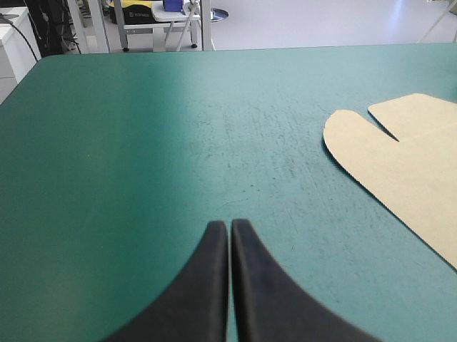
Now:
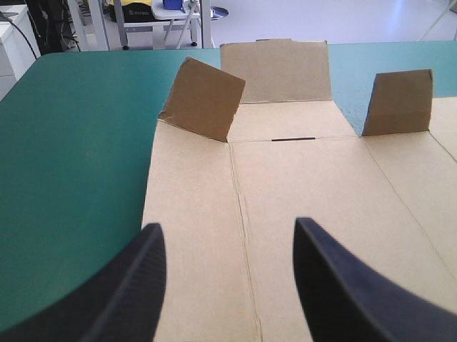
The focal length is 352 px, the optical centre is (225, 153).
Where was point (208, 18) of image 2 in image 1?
[209, 20]
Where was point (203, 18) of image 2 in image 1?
[203, 19]
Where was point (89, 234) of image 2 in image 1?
[91, 235]
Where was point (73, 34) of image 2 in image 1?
[74, 36]
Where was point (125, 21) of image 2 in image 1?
[125, 22]
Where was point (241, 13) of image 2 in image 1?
[242, 14]
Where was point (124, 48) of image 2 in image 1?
[124, 49]
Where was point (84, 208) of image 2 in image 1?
[85, 210]
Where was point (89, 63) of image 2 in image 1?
[90, 65]
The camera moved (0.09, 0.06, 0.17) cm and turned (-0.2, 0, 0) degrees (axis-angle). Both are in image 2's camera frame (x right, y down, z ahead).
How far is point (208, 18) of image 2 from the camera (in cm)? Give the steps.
In image 1: (209, 20)
Lens distortion: small
With the camera's turn undone = (209, 20) rotated by (0.2, 0, 0) degrees = (209, 19)
Shift in x = 209 - 208 = 1 px, too small to triangulate
Depth ≈ 181.8 cm
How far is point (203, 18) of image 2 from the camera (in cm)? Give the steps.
In image 1: (203, 19)
Lens distortion: small
With the camera's turn undone = (203, 19) rotated by (0.2, 0, 0) degrees = (203, 18)
Shift in x = 203 - 203 = 0 px, too small to triangulate
Depth ≈ 181.1 cm
